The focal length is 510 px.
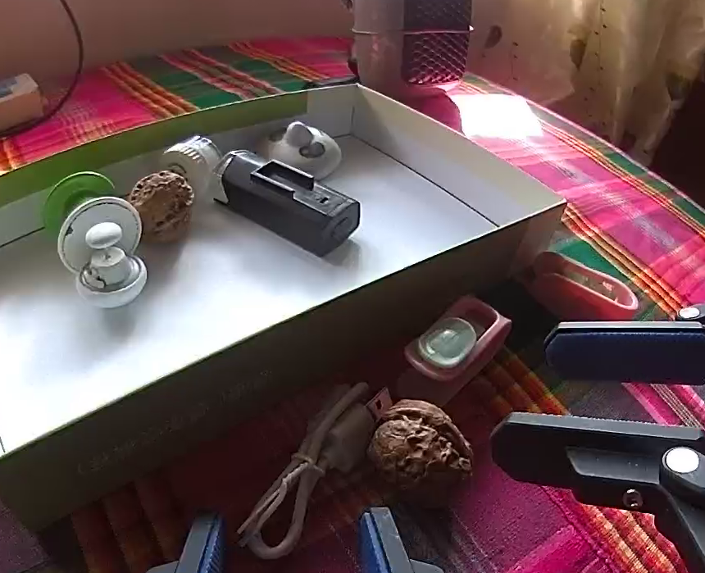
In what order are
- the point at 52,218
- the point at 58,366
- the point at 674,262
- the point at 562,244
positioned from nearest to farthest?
1. the point at 58,366
2. the point at 52,218
3. the point at 562,244
4. the point at 674,262

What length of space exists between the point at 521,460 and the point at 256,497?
0.231ft

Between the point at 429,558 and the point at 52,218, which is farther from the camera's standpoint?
the point at 52,218

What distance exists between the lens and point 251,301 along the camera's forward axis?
0.184 meters

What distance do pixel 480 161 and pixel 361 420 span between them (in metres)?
0.164

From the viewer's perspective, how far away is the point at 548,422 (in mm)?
106

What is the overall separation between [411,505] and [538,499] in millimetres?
42

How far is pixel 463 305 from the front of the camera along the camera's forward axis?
0.170m

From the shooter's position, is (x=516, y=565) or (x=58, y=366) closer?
(x=516, y=565)

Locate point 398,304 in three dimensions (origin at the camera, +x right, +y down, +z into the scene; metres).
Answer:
(0.015, 0.006, 0.162)

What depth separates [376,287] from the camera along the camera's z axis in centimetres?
14.7

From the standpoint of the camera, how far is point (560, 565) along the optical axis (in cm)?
12.2

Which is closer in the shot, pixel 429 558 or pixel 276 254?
pixel 429 558

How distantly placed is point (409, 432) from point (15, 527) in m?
0.112

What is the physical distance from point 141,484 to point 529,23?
2.707ft

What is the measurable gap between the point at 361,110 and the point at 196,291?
6.71 inches

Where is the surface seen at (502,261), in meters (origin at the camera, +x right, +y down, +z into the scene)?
(0.062, -0.012, 0.202)

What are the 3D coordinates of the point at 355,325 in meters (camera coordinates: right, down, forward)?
(0.001, 0.012, 0.152)

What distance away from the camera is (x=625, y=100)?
71.3 cm

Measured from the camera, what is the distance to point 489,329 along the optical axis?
6.37 inches

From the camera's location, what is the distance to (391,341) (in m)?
0.175

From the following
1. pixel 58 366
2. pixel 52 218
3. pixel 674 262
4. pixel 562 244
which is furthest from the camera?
pixel 674 262

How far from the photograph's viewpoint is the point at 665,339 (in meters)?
0.125
